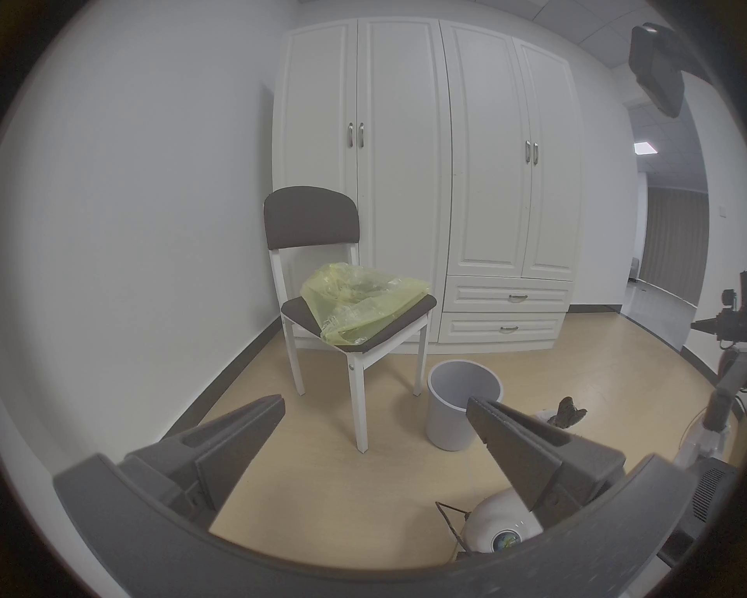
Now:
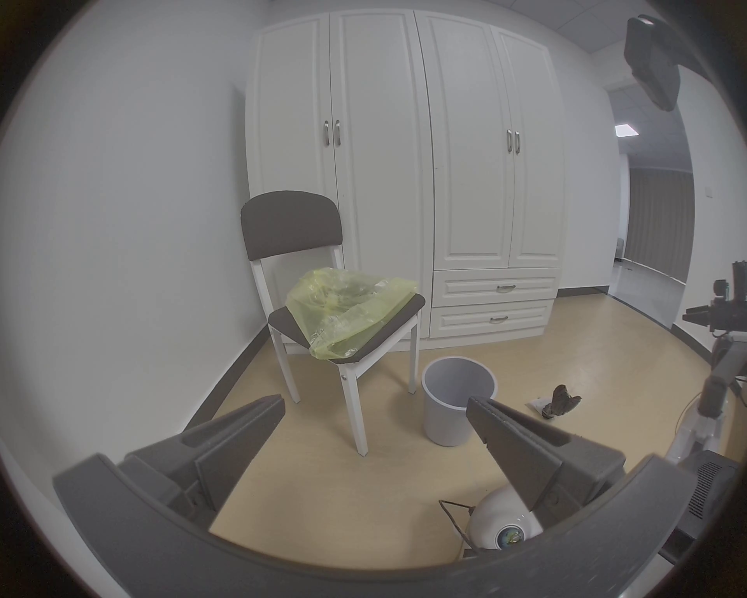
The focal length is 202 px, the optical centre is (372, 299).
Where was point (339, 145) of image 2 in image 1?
[362, 147]
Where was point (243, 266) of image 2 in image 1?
[261, 257]
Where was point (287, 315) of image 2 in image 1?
[301, 303]
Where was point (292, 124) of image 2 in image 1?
[317, 124]
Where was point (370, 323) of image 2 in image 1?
[382, 316]
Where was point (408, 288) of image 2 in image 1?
[420, 288]
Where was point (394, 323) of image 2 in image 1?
[404, 319]
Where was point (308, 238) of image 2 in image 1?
[327, 234]
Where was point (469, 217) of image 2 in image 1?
[485, 224]
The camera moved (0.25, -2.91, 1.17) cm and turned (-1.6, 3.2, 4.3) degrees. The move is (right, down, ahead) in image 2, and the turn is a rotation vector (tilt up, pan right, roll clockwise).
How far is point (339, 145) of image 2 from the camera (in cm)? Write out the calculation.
Same point in image 1: (362, 147)
Lens distortion: too large to triangulate
Depth ≈ 68.1 cm
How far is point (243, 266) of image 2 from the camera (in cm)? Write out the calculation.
Same point in image 1: (261, 257)
Lens distortion: too large to triangulate
Depth ≈ 104.1 cm
